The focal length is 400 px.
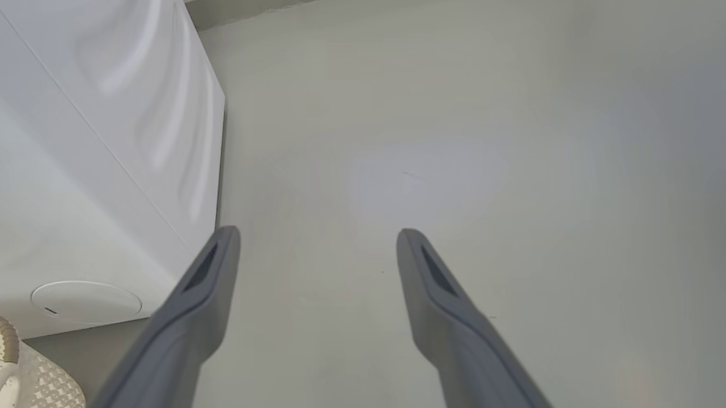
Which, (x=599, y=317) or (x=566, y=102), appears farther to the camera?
(x=566, y=102)

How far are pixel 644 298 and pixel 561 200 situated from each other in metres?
0.12

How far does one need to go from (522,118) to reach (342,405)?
1.321ft

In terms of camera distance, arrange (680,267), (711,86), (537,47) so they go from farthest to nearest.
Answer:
(537,47) > (711,86) > (680,267)

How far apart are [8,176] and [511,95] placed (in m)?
0.56

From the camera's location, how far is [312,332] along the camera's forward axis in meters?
0.40

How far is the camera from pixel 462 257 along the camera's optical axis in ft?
1.39

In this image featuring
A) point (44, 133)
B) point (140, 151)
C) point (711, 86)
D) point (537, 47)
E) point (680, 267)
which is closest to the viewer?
point (44, 133)

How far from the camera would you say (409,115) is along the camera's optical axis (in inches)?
22.33

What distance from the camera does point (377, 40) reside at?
692 millimetres

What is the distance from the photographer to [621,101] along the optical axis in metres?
0.52

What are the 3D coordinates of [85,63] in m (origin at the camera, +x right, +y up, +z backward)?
(-0.209, 0.106, -0.263)

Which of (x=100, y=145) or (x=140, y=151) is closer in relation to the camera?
(x=100, y=145)

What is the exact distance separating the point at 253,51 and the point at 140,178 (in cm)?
50.1

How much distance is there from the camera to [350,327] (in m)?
0.39

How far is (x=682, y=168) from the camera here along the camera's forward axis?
451mm

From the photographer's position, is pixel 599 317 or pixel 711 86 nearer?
pixel 599 317

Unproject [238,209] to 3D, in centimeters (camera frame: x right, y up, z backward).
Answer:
(-16.2, -0.8, -50.2)

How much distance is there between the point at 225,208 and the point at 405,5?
0.53 metres

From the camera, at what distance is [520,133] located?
1.693ft

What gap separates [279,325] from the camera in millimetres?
402

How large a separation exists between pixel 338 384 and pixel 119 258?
0.22 m

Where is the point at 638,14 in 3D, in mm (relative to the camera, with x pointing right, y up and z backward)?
(420, 290, -628)
